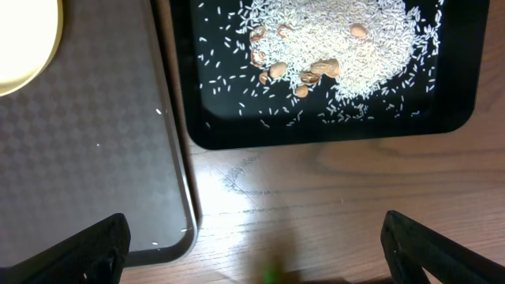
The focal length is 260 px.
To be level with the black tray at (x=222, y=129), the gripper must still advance 0.19 meters.
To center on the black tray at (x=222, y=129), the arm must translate left.
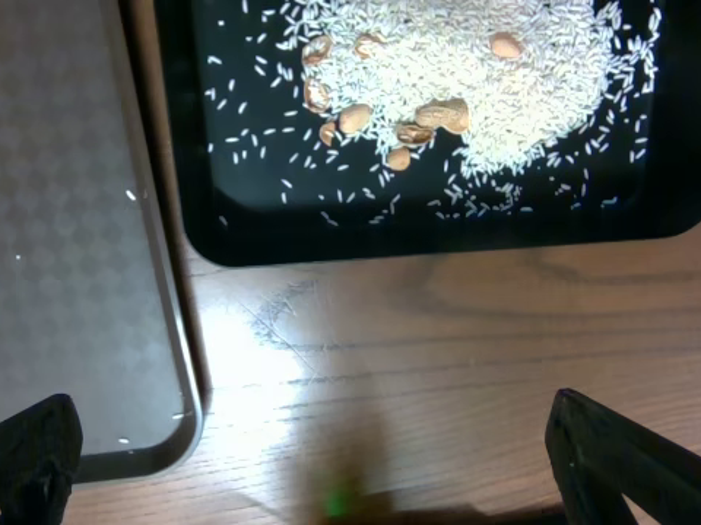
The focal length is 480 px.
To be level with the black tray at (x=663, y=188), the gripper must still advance 0.19 meters.
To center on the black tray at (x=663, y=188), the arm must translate right.
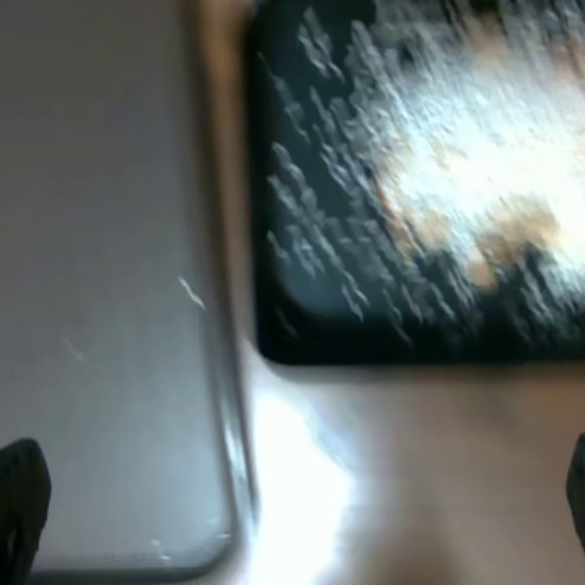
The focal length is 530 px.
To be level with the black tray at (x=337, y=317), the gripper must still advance 0.19 meters.
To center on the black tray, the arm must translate right.
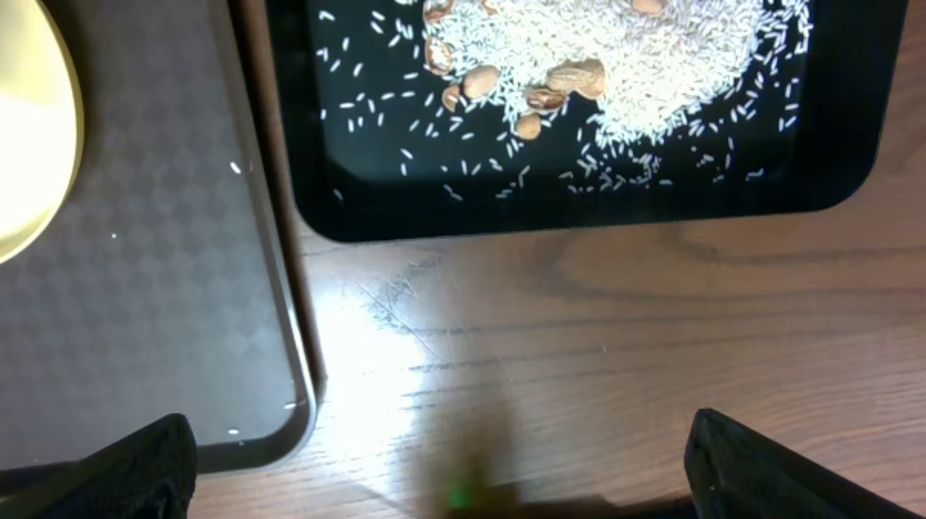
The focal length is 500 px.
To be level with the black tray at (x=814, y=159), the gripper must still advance 0.19 meters.
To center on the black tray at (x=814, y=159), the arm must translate right.
